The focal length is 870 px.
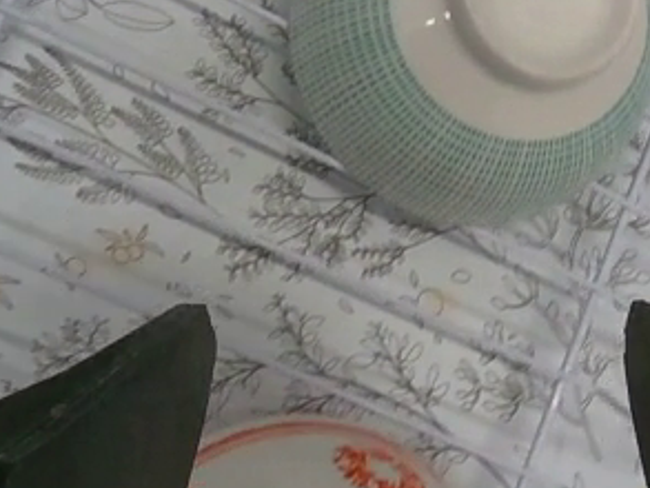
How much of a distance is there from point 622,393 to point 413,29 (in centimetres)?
15.5

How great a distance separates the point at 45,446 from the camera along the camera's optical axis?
0.303ft

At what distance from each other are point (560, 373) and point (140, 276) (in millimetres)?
138

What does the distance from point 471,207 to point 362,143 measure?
35mm

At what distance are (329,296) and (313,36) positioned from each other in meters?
0.083

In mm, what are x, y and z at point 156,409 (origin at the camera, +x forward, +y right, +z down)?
(127, -23, 23)

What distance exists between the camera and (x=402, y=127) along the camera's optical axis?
222 millimetres

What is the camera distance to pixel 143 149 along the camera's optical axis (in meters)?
0.267

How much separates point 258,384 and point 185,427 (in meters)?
0.130

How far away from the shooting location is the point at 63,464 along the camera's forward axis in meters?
0.097

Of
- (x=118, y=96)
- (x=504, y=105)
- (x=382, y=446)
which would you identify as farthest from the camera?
(x=118, y=96)

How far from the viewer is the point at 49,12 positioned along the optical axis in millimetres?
264

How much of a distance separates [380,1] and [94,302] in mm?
121

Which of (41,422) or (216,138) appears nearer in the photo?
(41,422)

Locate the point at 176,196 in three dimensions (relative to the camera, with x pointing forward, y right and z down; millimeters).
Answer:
(268, -44, -15)

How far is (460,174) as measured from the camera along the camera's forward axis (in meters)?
0.226

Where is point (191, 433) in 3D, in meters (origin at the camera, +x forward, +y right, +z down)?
(0.145, -0.021, 0.030)

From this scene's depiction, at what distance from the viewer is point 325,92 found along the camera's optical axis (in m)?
0.235

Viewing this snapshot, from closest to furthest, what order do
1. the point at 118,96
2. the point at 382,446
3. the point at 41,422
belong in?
the point at 41,422 → the point at 382,446 → the point at 118,96

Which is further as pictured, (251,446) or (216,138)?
(216,138)

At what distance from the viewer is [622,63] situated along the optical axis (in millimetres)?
216

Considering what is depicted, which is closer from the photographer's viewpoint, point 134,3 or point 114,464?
point 114,464

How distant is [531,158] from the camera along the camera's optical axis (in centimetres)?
22.2
